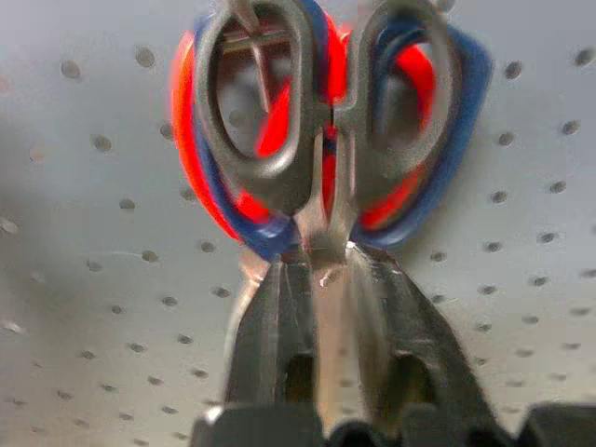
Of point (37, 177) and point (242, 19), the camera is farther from point (37, 177).
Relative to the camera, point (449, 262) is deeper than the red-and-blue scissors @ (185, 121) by 5.1 cm.
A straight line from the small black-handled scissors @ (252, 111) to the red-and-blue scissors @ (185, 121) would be 2.4 cm long.
